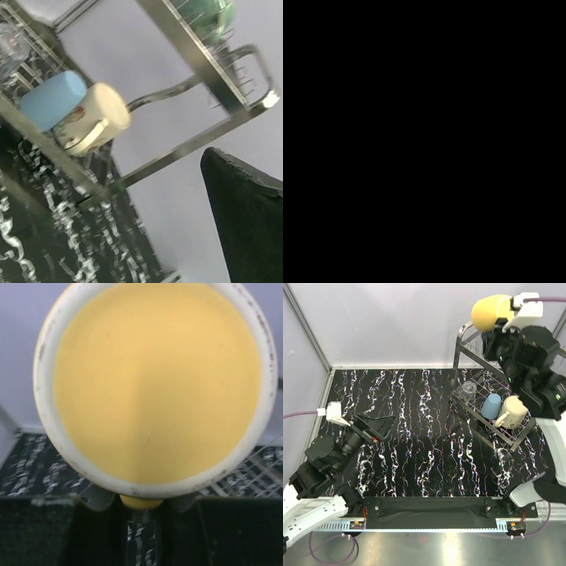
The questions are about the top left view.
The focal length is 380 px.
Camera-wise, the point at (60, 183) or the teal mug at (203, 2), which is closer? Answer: teal mug at (203, 2)
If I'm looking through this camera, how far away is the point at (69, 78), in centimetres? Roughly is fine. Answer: 63
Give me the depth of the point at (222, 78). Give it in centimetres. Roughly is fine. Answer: 56
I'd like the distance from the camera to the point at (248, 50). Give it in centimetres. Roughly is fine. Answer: 72
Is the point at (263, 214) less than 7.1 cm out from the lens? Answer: No
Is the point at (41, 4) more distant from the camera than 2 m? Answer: No
